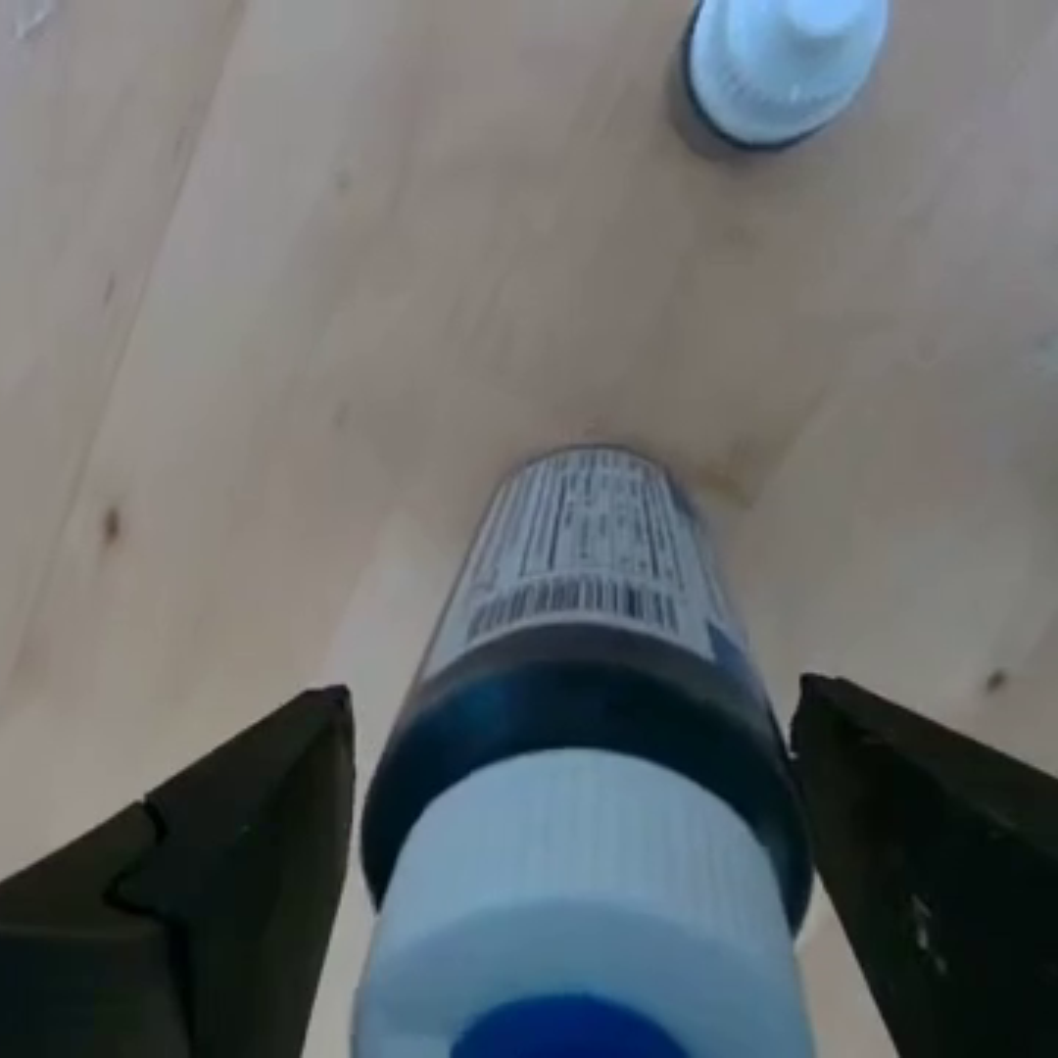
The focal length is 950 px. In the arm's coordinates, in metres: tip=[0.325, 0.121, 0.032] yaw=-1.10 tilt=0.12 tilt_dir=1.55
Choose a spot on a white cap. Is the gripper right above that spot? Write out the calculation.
White cap: at (583, 877)
Spot straight below the gripper: (573, 580)
Offset right in the picture: about 0.002 m
Offset up in the picture: about 0.013 m, after correcting for the viewing angle (in raw pixels, the point is below the landing spot)
Picture right, in the arm's axes = (cos(yaw), sin(yaw)) = (cos(-1.10), sin(-1.10)) = (0.454, -0.891)
Picture up, in the arm's axes = (-sin(yaw), cos(yaw)) = (0.891, 0.454)
Move = offset right * picture right + offset up * picture up = 0.002 * (0.454, -0.891) + 0.013 * (0.891, 0.454) = (0.012, 0.004) m
Target = tip + move = (0.325, 0.121) + (0.012, 0.004) = (0.337, 0.125) m
Distance to move = sqrt(0.012^2 + 0.004^2) = 0.013 m
Lined up (within 0.02 m)? 0.013 < 0.02, so yes
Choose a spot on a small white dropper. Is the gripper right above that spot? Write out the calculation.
Small white dropper: at (786, 66)
Spot straight below the gripper: (573, 580)
Offset right in the picture: about 0.019 m
Offset up in the picture: about 0.066 m
Picture right, in the arm's axes = (cos(yaw), sin(yaw)) = (cos(-1.10), sin(-1.10)) = (0.454, -0.891)
Picture up, in the arm's axes = (-sin(yaw), cos(yaw)) = (0.891, 0.454)
Move = offset right * picture right + offset up * picture up = 0.019 * (0.454, -0.891) + 0.066 * (0.891, 0.454) = (0.067, 0.013) m
Target = tip + move = (0.325, 0.121) + (0.067, 0.013) = (0.392, 0.134) m
Distance to move = sqrt(0.067^2 + 0.013^2) = 0.068 m
Lined up (within 0.02 m)? 0.068 >= 0.02, so no
